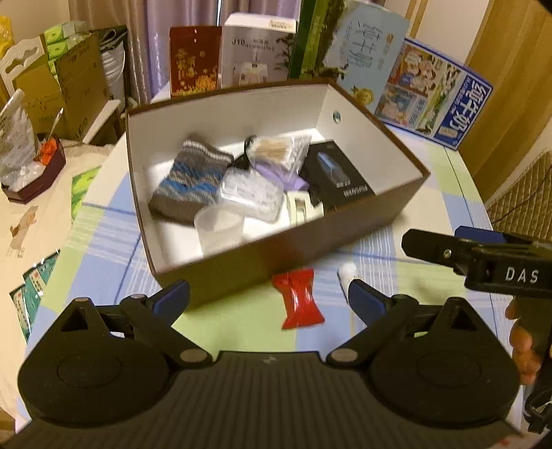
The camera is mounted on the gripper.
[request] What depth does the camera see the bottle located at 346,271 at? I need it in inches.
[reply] about 12 in
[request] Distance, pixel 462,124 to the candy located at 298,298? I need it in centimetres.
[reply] about 61 cm
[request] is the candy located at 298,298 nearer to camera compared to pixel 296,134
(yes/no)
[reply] yes
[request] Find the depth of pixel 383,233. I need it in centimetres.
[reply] about 37 cm
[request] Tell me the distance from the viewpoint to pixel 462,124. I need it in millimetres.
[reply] about 488 mm
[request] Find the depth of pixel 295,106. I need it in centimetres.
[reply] about 42 cm
